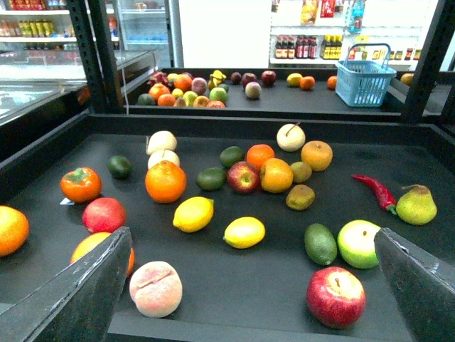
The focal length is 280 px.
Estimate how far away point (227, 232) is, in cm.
59.7
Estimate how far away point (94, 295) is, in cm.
7.7
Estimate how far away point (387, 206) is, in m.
0.691
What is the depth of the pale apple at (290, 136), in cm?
93.7
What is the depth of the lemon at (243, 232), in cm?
60.8
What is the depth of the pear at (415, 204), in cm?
64.2
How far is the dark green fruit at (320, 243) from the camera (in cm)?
54.2
